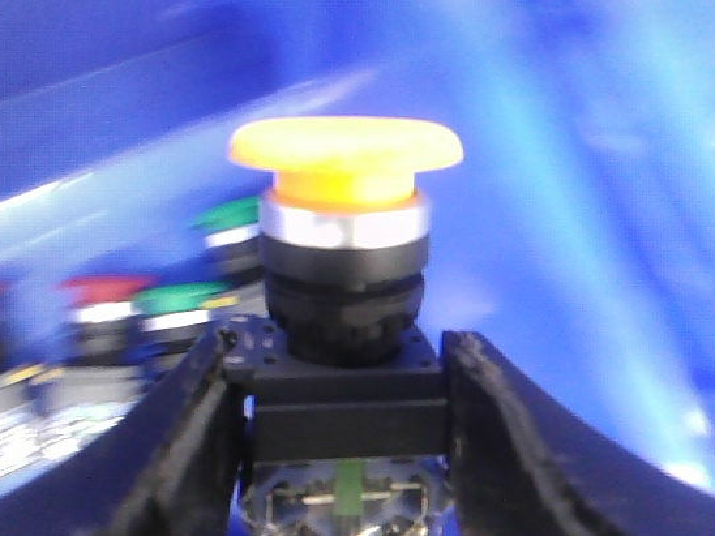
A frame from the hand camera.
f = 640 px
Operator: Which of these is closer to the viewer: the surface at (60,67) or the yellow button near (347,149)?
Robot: the yellow button near (347,149)
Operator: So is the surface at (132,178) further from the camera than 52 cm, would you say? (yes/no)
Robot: no
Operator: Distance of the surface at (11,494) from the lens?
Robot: roughly 6.6 cm
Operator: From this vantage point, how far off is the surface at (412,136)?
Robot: roughly 10.0 cm
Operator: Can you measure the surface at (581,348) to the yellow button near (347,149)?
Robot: roughly 11.1 cm
